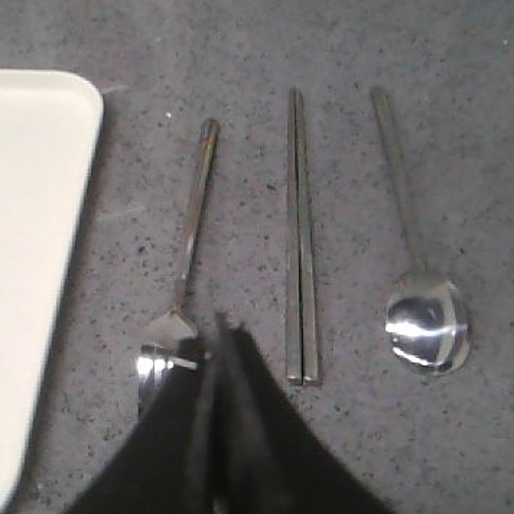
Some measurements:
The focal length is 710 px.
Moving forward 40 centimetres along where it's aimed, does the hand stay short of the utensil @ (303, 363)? No.
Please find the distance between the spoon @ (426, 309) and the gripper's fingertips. 0.232 metres.
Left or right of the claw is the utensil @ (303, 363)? Right.
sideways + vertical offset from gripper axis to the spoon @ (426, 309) Right: 0.097 metres, down: 0.092 metres.
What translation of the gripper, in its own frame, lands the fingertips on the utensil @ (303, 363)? Right: 0.039 metres, down: 0.106 metres, forward: 0.167 metres.
